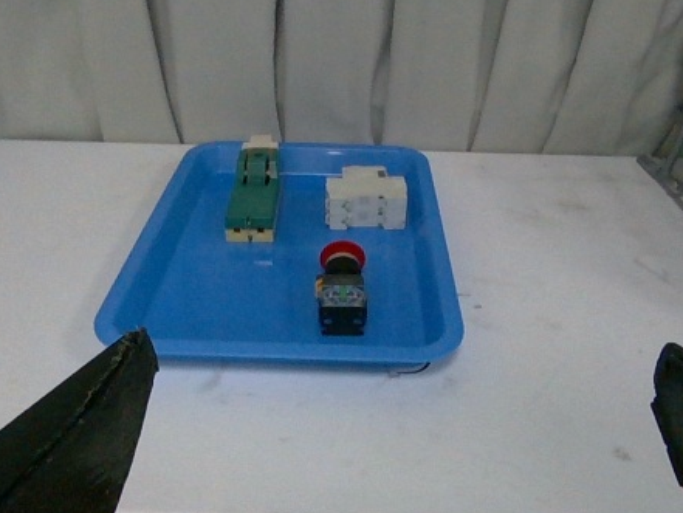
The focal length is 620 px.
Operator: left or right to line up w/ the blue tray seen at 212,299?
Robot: Left, I think.
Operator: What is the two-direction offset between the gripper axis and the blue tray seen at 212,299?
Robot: You'd move 0.110 m left and 0.247 m down.
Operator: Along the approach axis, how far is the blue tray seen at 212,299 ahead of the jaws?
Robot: Roughly 0.321 m ahead of the tips.
